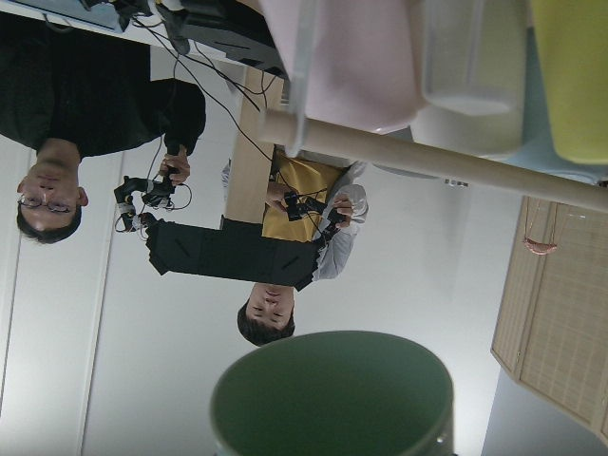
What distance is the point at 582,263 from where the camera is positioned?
1.73m

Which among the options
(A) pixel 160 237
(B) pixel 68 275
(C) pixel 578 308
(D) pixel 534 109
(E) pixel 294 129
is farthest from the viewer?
(B) pixel 68 275

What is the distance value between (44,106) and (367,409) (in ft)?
4.88

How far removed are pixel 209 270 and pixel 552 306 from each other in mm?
1505

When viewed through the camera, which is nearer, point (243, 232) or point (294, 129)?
point (294, 129)

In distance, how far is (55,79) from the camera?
1326mm

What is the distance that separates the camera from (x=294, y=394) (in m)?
0.17

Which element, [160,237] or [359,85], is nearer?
[359,85]

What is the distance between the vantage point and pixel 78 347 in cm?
232.5

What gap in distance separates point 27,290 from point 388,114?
251.5 cm

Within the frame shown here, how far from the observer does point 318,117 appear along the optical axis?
224mm

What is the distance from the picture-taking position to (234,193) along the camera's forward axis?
3.635 feet

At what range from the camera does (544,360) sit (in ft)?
6.07

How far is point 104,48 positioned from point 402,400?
4.925 ft

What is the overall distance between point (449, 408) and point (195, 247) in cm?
101.1

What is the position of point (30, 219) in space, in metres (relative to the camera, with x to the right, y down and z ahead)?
(-0.859, -0.034, 1.383)

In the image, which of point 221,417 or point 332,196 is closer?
point 221,417

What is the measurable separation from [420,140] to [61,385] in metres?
2.63

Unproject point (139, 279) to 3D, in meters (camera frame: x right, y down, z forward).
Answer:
(-0.877, 0.261, 2.344)

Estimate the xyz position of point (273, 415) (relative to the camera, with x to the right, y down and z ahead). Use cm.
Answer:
(-1.1, 6.6, 15.8)

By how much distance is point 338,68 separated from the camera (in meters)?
0.21

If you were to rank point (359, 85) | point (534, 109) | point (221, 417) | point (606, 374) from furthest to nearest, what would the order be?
point (606, 374) → point (534, 109) → point (359, 85) → point (221, 417)

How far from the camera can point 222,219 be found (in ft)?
3.80
